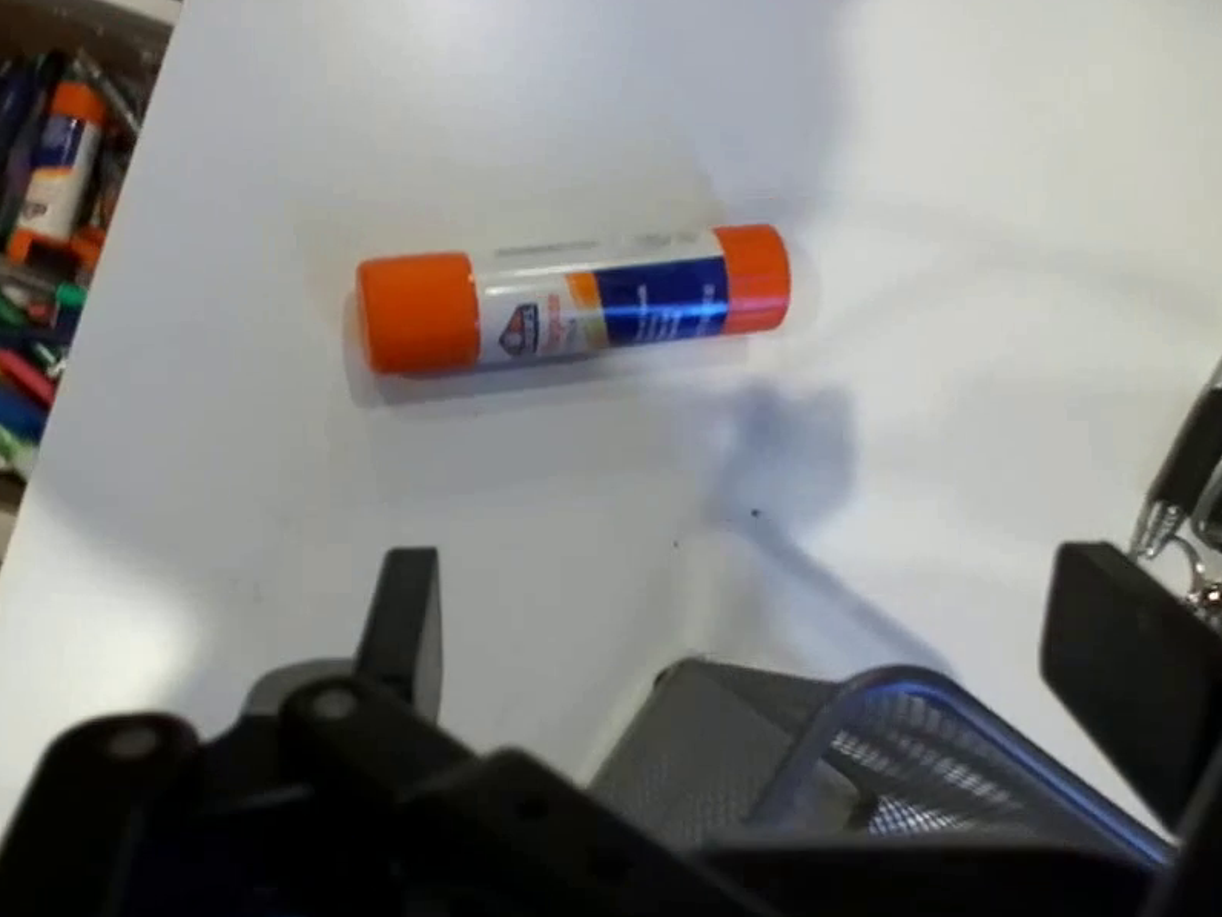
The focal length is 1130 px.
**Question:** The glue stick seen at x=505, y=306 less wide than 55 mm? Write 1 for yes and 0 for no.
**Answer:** 1

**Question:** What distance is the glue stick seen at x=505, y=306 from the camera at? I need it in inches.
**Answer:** about 10.4 in

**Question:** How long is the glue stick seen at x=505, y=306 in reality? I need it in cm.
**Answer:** about 10.6 cm

